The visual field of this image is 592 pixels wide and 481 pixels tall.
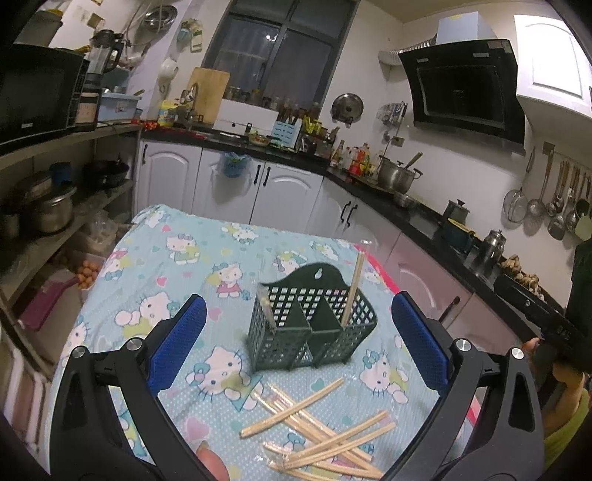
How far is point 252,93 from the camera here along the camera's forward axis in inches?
65.27

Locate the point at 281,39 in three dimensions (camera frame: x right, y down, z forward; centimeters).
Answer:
(-12.9, -179.8, 151.4)

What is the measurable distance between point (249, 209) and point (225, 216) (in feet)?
0.57

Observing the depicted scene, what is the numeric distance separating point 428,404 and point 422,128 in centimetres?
170.5

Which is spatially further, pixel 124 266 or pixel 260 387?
pixel 124 266

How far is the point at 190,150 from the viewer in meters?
1.22

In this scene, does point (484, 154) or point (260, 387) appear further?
point (484, 154)

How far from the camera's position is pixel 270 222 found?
1590 millimetres

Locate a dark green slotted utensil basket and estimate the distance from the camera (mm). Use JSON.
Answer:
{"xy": [314, 333], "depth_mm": 285}

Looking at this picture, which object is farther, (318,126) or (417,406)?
(318,126)

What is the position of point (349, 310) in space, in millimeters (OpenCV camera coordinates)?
(90, 127, 365)

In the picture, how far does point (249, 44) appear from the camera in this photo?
1.52m

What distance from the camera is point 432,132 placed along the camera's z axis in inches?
50.74

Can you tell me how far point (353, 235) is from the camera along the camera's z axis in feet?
3.69

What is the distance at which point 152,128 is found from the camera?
42.35 inches

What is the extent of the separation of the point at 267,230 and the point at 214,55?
1843 millimetres

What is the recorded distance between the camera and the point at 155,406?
0.129 ft

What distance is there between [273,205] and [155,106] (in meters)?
1.25
